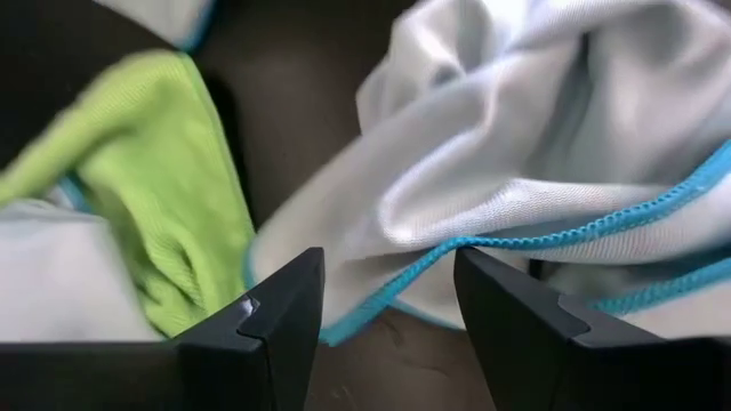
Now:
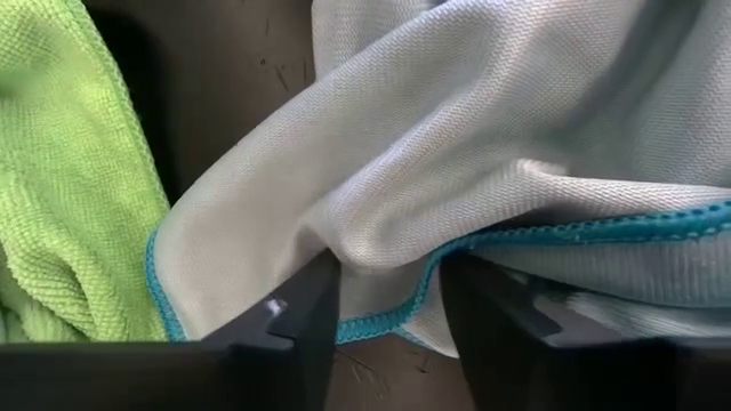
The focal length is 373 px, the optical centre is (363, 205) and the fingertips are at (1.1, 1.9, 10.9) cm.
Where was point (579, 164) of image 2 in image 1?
[546, 177]
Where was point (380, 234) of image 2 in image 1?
[410, 227]
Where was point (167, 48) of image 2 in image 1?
[247, 99]
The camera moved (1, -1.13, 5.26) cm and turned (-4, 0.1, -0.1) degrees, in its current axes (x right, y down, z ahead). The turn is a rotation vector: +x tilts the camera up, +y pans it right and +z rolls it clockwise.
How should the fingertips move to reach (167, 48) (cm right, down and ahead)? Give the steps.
Match in image 1: (247, 99)
Lens distortion: small
Without the rotation = (247, 99) rotated by (4, -0.1, 0.1) degrees = (244, 70)
Shift in x = 244 - 167 = 77 px
Pixels from centre = 244 - 363 = -119 px
Depth = (focal length * move right - pixels from centre * move ahead) / shift = (373 * 1 - (-119) * 5.26) / 77 = (373 - (-625.94)) / 77 = 998.94 / 77 = 13.0 cm
Right of the camera = (x - centre x) * depth / focal length = (167 - 363) * 13.0 / 373 = -6.8 cm
Down from the camera = (y - centre y) * depth / focal length = (48 - 205) * 13.0 / 373 = -5.5 cm
From the fingertips = (right, down, depth) - fingertips = (-6.8, -5.5, 13.0) - (1.1, 1.9, 10.9) = (-7.9, -7.4, 2.1) cm
Between the fingers? no
